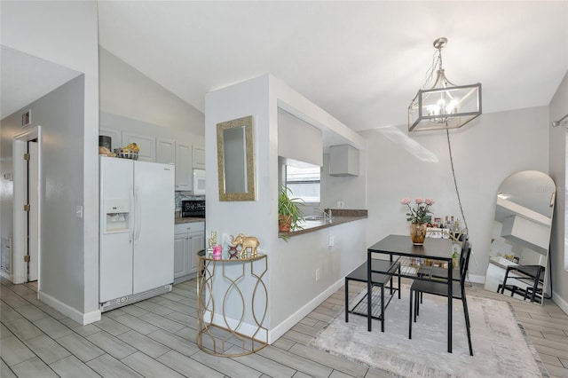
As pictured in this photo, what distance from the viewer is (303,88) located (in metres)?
3.87

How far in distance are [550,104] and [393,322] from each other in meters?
3.48

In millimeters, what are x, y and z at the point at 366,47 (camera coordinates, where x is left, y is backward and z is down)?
(-913, -3035, -1557)

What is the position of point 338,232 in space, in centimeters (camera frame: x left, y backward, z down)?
(-74, -372, 59)

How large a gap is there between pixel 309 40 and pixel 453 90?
1.63 m

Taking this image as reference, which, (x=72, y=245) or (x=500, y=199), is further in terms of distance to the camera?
(x=500, y=199)

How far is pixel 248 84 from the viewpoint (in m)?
2.50

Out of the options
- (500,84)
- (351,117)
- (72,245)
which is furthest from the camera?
(351,117)

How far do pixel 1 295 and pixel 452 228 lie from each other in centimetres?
621

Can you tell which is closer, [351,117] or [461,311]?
[461,311]

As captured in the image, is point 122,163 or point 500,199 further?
point 500,199

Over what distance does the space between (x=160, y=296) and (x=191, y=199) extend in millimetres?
1840

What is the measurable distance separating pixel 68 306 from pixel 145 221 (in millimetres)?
1124

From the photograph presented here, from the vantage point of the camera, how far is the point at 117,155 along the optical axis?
3.26 meters

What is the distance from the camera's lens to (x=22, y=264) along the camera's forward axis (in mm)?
4012

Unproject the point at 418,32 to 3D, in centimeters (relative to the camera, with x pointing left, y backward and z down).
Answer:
(-133, -273, -155)

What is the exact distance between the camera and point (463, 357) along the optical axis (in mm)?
2148

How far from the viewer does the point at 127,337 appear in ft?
8.13

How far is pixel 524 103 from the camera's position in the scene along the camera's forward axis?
370 cm

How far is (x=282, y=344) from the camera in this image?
92.4 inches

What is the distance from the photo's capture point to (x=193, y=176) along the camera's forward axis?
15.7ft

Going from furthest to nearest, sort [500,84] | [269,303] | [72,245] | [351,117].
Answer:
[351,117], [500,84], [72,245], [269,303]

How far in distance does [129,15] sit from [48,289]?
336cm
